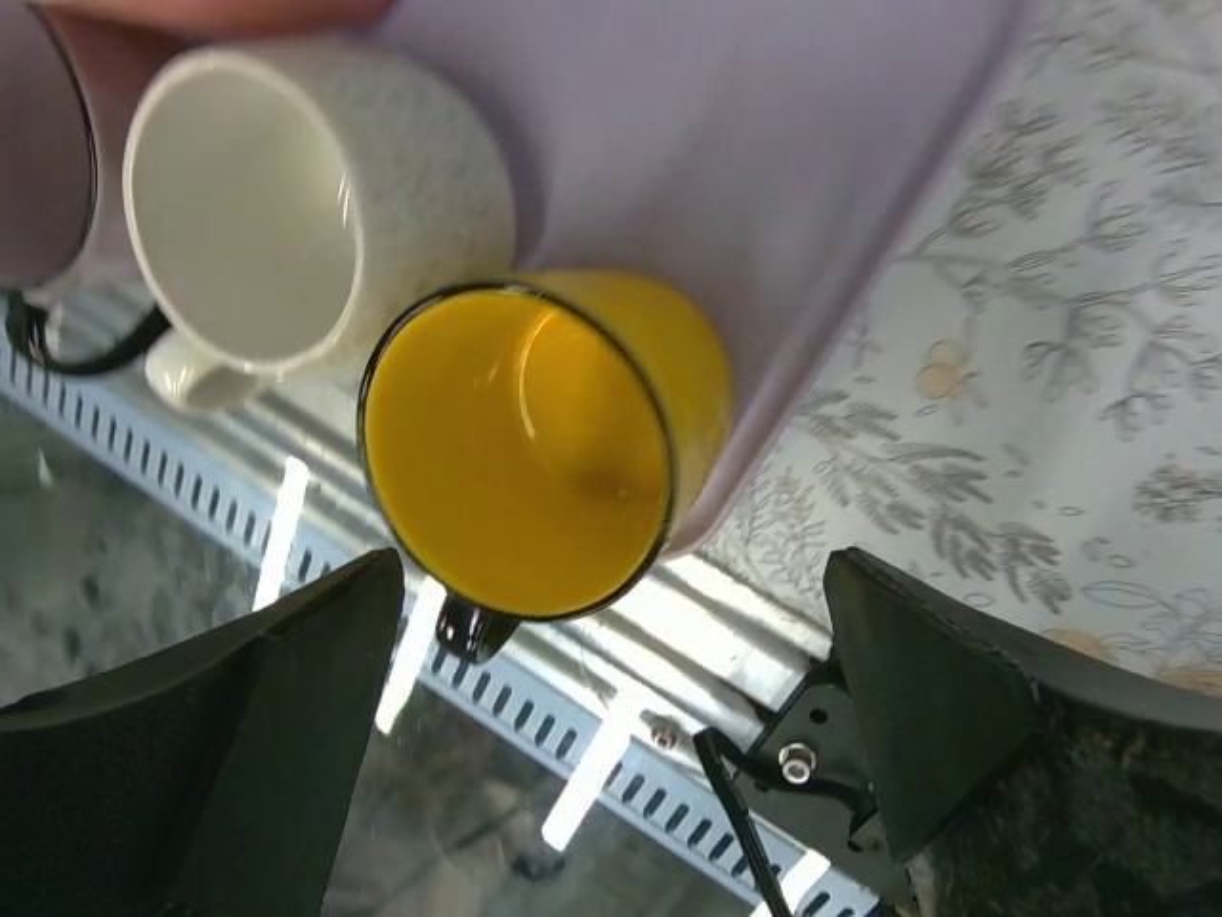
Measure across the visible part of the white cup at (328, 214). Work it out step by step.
Actual size ~ 10.4 cm
Edges: (133, 238), (510, 192)
Apparent size = sqrt((510 - 133)**2 + (238 - 192)**2) = 380 px
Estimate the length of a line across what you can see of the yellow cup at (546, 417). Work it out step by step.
Actual size ~ 8.0 cm
Edges: (488, 282), (621, 593)
Apparent size = sqrt((621 - 488)**2 + (593 - 282)**2) = 338 px
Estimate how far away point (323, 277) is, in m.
0.241
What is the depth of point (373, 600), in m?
0.129
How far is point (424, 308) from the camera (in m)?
0.180
